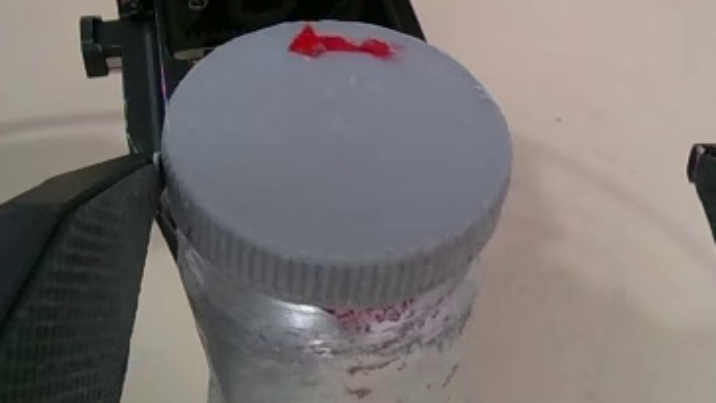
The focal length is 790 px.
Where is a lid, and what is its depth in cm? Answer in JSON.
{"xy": [339, 156], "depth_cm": 10.3}
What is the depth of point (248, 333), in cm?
10.1
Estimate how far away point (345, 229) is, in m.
0.093
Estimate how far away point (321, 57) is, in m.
0.118
